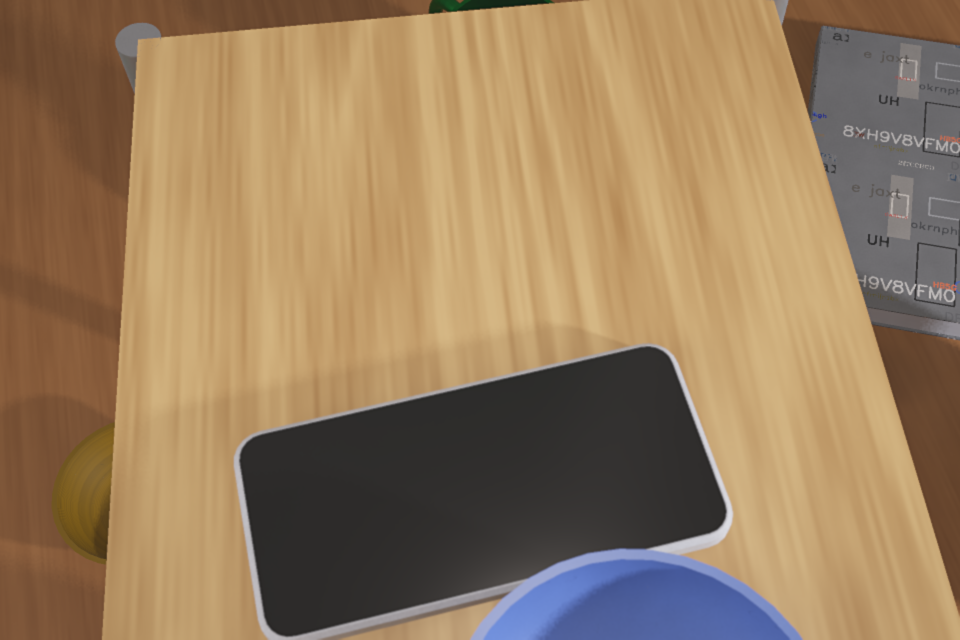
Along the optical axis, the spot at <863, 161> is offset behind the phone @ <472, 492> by 43.4 cm.
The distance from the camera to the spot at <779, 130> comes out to 46.8 cm.
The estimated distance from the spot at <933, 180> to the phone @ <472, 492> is 54.1 cm.
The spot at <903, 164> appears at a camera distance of 81.8 cm.
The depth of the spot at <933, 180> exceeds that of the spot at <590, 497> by 42.6 cm.
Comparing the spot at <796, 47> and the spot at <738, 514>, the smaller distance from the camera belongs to the spot at <738, 514>.
